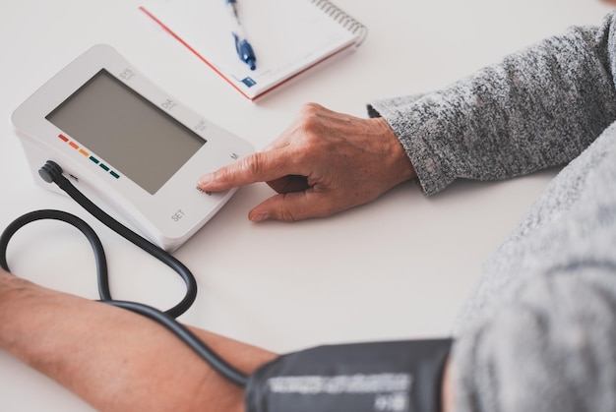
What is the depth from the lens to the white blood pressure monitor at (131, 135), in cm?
74.9
